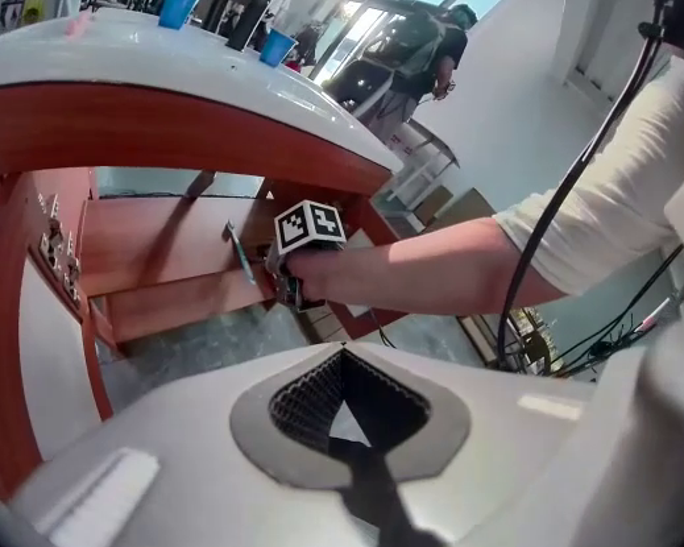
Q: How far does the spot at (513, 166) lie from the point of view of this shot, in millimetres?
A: ~1479 mm
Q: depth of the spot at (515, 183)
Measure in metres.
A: ~1.514 m
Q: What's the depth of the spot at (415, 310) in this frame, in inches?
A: ~9.4 in
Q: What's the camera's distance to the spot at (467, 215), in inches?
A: ~74.7 in
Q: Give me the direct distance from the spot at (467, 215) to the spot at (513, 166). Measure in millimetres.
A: ~732 mm
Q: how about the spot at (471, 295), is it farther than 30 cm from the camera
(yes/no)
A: No
